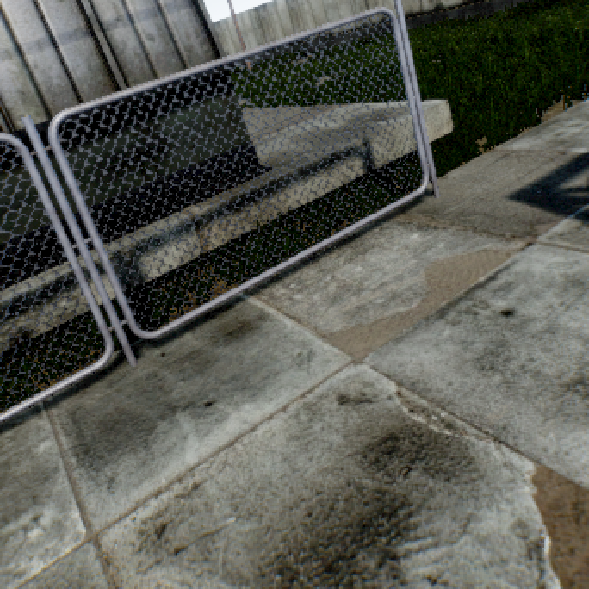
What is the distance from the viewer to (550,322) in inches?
151

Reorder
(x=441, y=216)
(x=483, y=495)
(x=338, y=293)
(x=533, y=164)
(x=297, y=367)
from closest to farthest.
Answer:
(x=483, y=495)
(x=297, y=367)
(x=338, y=293)
(x=441, y=216)
(x=533, y=164)

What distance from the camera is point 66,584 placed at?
121 inches

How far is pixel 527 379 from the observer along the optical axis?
3431 millimetres

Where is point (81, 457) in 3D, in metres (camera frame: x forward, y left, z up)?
(3.94, 1.47, -1.08)

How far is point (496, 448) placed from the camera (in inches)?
121

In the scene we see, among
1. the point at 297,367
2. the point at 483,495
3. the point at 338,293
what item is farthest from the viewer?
the point at 338,293

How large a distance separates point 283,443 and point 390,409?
685mm

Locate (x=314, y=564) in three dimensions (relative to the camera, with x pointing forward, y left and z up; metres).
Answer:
(2.79, -0.08, -1.22)

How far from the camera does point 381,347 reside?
4.10 metres

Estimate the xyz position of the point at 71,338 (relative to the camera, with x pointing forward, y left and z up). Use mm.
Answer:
(5775, 2330, -416)

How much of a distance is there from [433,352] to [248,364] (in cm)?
139

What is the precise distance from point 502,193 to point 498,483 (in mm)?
3788

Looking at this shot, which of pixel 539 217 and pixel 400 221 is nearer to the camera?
pixel 539 217

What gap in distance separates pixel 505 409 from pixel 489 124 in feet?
20.3

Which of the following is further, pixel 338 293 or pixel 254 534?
pixel 338 293

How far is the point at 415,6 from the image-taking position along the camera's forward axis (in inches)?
974

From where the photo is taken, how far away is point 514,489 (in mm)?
2836

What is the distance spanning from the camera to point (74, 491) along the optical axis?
12.0 feet

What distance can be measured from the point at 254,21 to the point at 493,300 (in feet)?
123

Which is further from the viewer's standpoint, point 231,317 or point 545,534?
point 231,317

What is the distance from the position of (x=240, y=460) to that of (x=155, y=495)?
0.53 meters

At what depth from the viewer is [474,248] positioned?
499cm
